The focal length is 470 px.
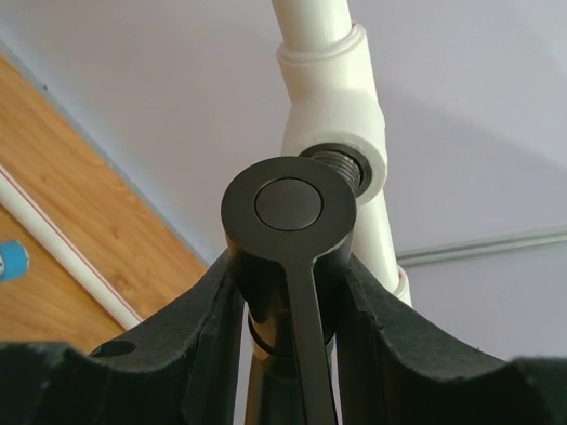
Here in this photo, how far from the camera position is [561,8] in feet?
1.773

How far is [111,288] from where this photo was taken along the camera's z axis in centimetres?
62.5

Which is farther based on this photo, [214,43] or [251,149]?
[251,149]

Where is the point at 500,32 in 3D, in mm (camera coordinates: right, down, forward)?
(270, -224, 567)

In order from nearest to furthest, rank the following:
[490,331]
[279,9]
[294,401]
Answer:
[294,401], [279,9], [490,331]

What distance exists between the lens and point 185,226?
0.899 metres

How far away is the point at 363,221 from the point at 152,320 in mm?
146

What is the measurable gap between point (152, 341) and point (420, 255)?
0.994m

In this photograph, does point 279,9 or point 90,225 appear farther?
point 90,225

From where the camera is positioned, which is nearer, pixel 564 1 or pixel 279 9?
pixel 279 9

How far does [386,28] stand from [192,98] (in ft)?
0.894

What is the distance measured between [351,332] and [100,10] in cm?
54.8

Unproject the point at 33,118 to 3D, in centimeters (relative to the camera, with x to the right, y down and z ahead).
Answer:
(-30.1, -11.3, 56.4)

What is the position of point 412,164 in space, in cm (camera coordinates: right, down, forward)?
(21.6, -8.0, 77.4)

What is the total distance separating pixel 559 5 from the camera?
0.537m

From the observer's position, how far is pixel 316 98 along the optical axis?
0.165 m

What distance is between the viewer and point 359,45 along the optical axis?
16.2cm

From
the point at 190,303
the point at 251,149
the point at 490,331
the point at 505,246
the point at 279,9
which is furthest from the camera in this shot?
the point at 505,246

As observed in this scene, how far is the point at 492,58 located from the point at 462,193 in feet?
0.986

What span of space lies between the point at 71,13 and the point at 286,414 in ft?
1.805

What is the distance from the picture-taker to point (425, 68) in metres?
0.608

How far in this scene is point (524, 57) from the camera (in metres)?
0.599

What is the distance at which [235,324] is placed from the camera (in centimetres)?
8.9
